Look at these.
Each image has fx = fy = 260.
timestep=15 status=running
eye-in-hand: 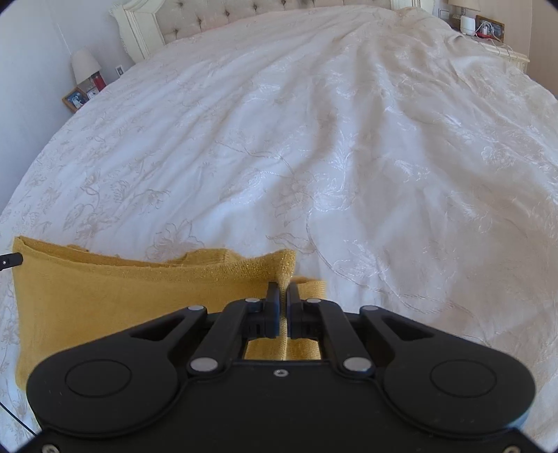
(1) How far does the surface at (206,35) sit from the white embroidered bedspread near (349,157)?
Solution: 42.9 in
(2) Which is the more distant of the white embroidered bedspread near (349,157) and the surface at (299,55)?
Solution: the surface at (299,55)
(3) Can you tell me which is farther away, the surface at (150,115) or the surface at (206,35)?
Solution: the surface at (206,35)
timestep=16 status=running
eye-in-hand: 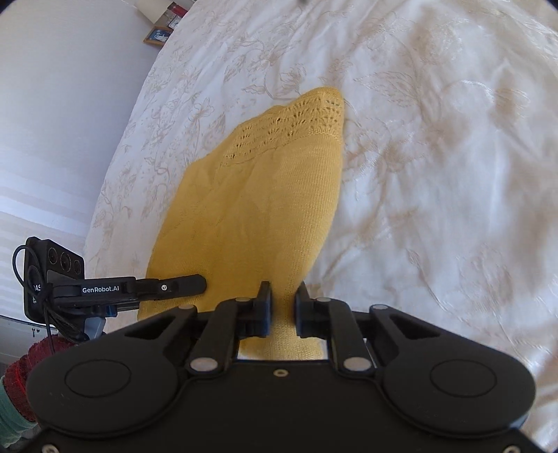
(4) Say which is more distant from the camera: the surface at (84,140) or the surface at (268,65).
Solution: the surface at (84,140)
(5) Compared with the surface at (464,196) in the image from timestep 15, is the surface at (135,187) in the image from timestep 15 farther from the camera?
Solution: yes
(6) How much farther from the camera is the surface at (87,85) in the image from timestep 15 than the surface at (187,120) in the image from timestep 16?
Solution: 29.1 in
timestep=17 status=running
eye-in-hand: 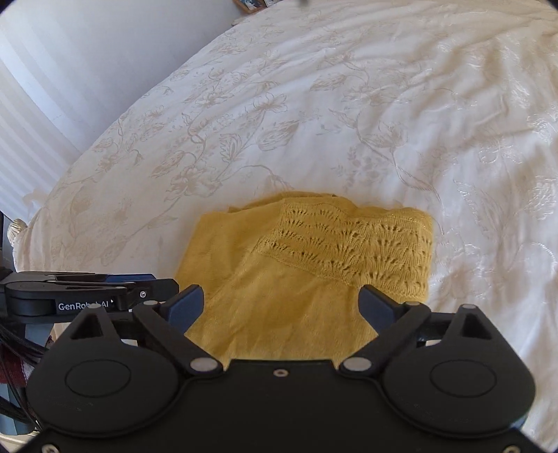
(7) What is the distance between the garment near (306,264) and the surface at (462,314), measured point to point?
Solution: 5.4 in
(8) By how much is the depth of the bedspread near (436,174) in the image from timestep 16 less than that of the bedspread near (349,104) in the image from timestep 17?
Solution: 5.9 in
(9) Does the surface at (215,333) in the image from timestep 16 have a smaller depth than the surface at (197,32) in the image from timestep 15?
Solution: yes
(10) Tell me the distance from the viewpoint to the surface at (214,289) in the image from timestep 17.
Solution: 8.9 in
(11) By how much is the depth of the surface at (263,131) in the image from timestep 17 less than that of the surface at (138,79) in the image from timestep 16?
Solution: 39.5 in
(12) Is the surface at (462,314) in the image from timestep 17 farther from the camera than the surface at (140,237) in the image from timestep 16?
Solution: no
